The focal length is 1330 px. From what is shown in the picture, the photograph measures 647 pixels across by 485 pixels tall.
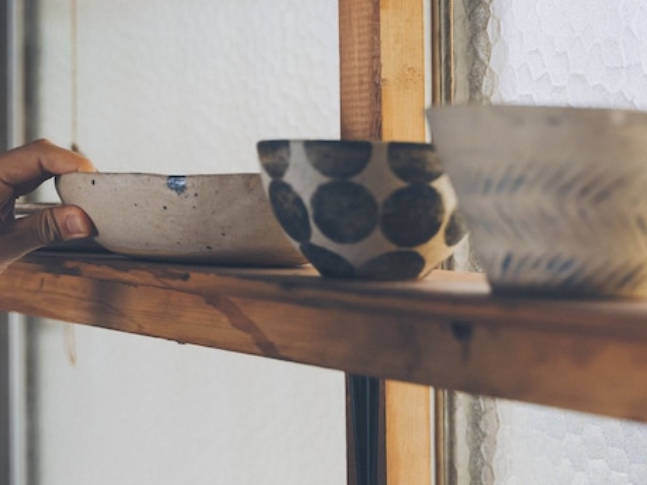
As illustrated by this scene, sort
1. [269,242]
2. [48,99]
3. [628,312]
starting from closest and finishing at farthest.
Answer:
[628,312] < [269,242] < [48,99]

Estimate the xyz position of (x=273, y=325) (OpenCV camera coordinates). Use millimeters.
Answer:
(-33, 56, 932)

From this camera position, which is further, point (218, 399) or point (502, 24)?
point (218, 399)

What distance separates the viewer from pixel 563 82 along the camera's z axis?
115 centimetres

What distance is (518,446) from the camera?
1223mm

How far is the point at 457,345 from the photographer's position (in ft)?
2.49

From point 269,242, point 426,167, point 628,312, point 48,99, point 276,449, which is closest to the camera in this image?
point 628,312

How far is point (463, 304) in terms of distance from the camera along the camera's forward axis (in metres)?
0.75

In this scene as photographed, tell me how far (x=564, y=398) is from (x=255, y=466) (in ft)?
3.30

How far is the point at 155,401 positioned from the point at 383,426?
71cm

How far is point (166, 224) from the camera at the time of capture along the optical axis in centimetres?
110

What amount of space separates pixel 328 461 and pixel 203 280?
555mm

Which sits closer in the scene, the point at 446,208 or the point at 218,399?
the point at 446,208

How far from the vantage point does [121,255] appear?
121 centimetres

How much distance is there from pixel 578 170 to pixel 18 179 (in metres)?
0.66

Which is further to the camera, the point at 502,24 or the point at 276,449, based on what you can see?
the point at 276,449

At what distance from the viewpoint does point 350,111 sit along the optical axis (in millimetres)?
1192

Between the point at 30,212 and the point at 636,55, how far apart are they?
0.60m

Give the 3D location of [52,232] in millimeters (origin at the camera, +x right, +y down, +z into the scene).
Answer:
(-239, -10, 1226)

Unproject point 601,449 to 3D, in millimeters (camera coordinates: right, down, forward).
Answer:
(235, 175, 1125)

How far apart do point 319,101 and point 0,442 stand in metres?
1.07

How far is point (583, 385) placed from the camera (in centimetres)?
68

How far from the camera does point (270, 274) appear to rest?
999 millimetres
